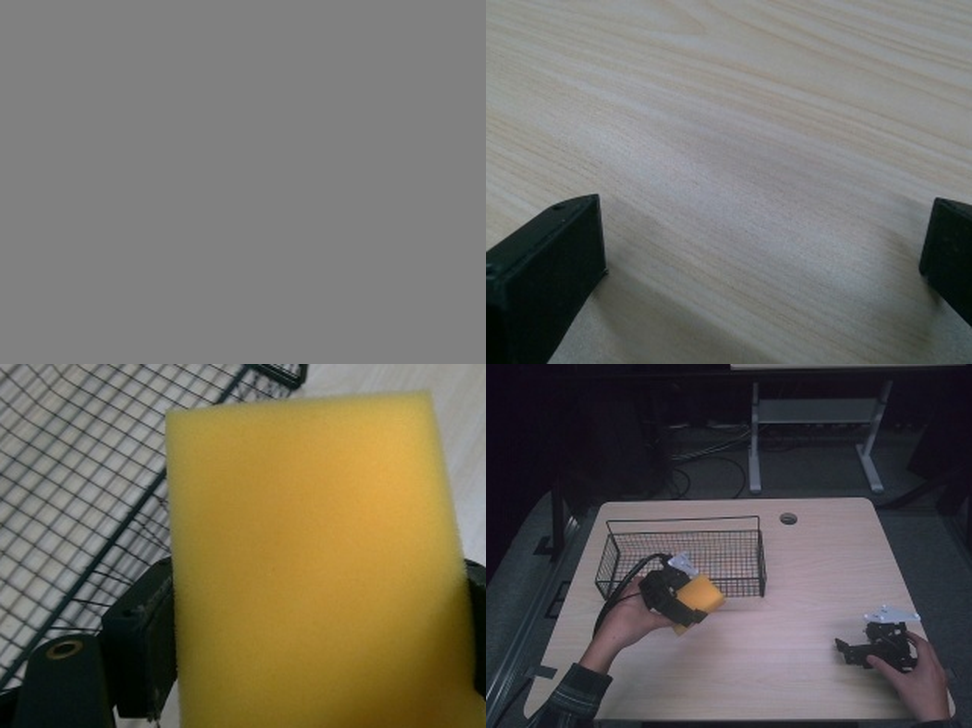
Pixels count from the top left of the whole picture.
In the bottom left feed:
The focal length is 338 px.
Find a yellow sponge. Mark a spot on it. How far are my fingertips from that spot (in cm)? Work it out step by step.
Where the fingertips would meet: pixel (313, 570), depth: about 11.2 cm
Yellow sponge: pixel (312, 557), depth: about 7.7 cm
Forward = object depth - fingertip depth = 7.7 - 11.2 = -3.5 cm
Right of the fingertips: about -0.4 cm
Down from the fingertips: about -0.5 cm
Straight-line distance = sqrt(forward^2 + right^2 + down^2) = sqrt((-3.5)^2 + (-0.4)^2 + (-0.5)^2) = 3.6 cm
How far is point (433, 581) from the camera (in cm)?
7.8
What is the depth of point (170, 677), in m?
0.077
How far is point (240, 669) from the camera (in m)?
0.074
